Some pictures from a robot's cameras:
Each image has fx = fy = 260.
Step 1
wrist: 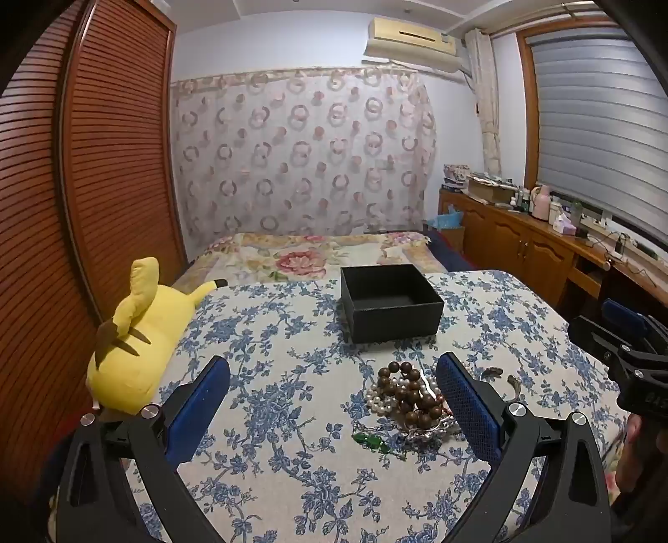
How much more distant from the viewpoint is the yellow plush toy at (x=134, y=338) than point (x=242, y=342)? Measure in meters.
~0.105 m
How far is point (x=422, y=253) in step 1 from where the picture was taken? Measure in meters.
~1.335 m
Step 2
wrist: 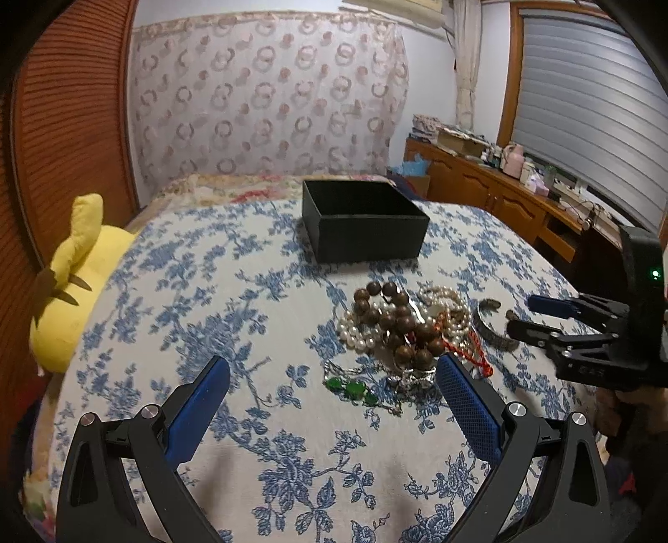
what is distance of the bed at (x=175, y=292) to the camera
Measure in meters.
~0.222 m
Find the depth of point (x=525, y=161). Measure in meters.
~1.250 m
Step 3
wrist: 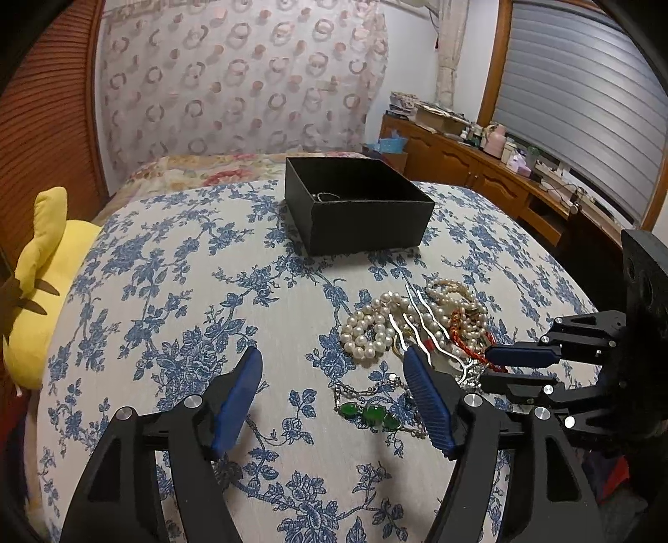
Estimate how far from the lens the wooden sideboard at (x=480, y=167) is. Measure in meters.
~1.245 m
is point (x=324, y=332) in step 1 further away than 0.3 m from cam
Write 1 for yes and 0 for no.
1
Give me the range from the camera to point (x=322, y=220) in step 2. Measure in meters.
~0.243 m
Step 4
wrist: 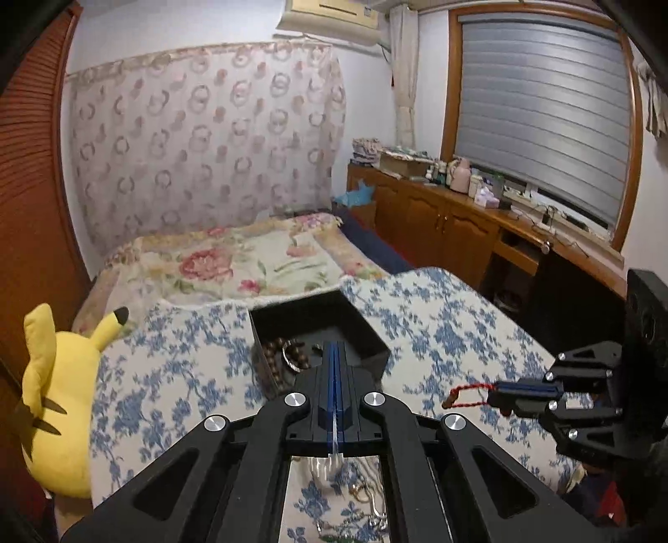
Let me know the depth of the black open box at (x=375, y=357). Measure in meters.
~0.258 m
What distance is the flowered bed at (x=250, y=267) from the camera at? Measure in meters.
~1.028 m
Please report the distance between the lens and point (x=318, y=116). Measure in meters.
~1.797 m
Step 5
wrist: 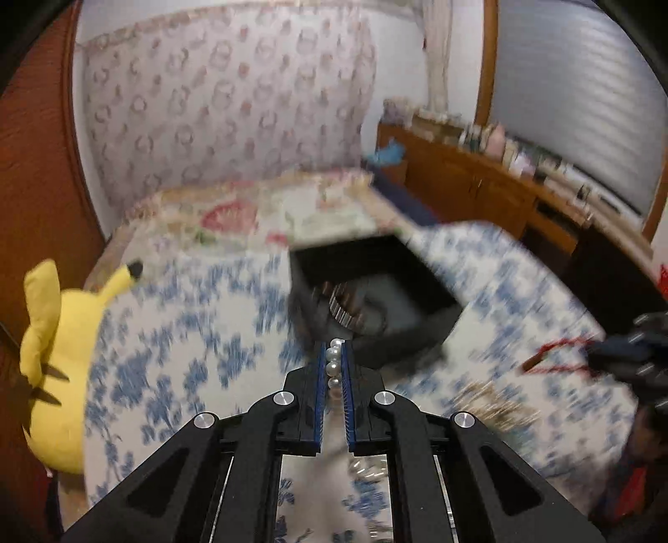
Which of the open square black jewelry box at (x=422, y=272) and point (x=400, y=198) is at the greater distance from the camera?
point (x=400, y=198)
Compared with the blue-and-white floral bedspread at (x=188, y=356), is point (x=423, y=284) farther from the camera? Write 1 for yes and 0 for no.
1
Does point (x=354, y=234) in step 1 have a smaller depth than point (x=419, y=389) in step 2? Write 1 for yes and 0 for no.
0
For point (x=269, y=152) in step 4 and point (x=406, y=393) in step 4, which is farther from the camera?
point (x=269, y=152) in step 4
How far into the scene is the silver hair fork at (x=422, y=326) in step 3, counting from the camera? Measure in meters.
~0.184 m
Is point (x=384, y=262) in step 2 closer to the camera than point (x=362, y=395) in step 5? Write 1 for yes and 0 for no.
0
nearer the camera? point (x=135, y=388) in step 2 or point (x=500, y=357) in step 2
point (x=135, y=388) in step 2
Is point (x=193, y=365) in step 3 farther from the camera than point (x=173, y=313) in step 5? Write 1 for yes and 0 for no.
0
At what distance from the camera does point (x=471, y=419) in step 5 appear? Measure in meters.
~0.063 m
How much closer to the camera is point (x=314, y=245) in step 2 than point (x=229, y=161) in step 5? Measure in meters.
1.408 m
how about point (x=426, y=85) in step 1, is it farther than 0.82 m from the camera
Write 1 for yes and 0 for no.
1
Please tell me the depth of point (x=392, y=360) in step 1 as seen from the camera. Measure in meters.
~0.314 m
